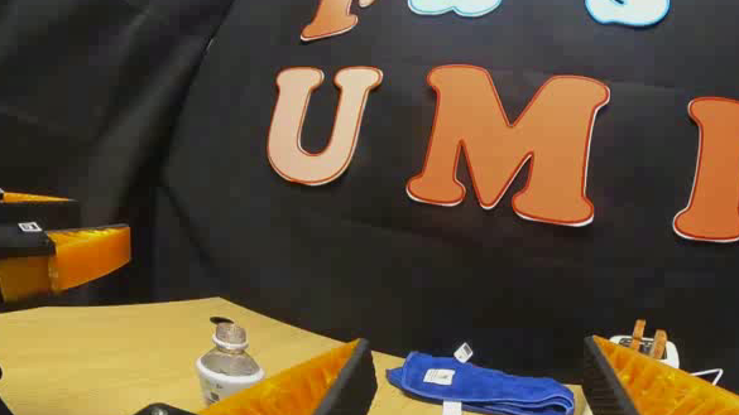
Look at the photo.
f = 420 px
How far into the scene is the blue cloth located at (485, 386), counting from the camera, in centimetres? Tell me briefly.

The blue cloth located at (485, 386) lies at roughly 63.3 cm from the camera.

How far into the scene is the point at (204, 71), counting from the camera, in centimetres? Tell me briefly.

The point at (204, 71) lies at roughly 118.4 cm from the camera.

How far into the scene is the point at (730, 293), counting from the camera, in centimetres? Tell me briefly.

The point at (730, 293) lies at roughly 48.7 cm from the camera.

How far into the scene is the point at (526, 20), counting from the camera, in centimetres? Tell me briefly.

The point at (526, 20) lies at roughly 71.9 cm from the camera.

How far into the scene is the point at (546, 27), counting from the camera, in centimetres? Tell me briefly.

The point at (546, 27) lies at roughly 69.5 cm from the camera.

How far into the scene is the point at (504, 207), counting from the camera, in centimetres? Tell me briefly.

The point at (504, 207) lies at roughly 71.0 cm from the camera.

